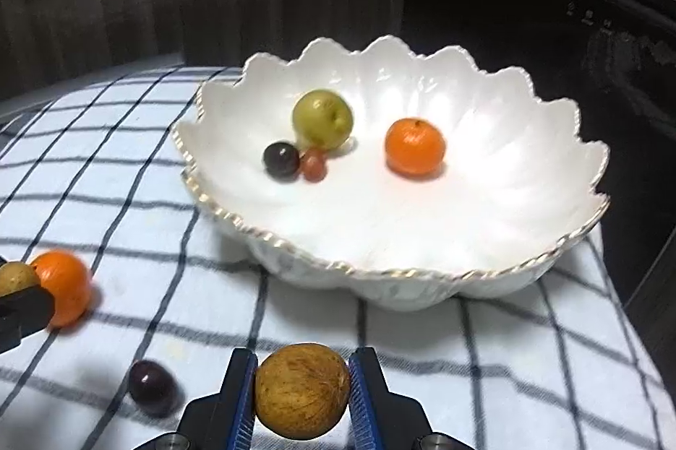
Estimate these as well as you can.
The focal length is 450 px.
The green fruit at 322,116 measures forty-six millimetres across.
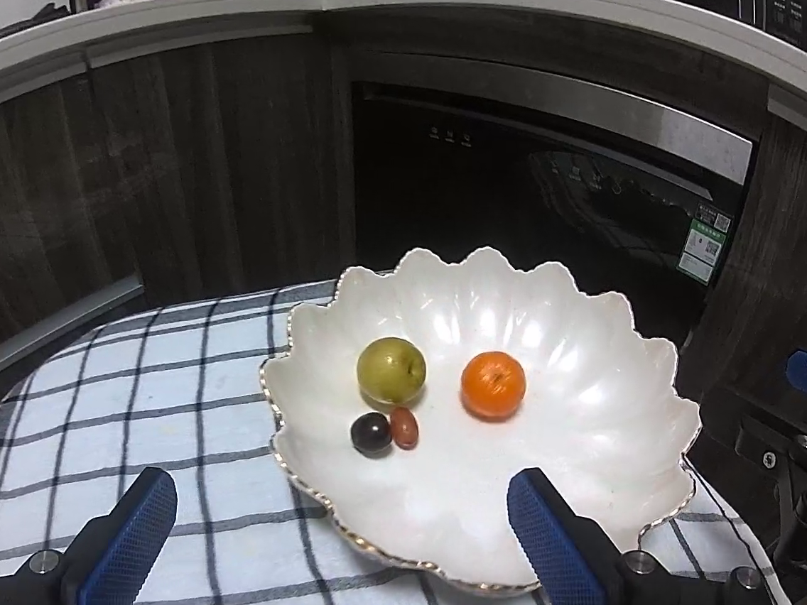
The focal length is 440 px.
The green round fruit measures forty-eight millimetres across.
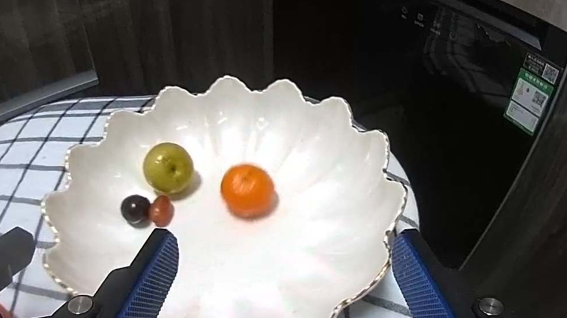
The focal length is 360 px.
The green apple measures forty-eight millimetres across.
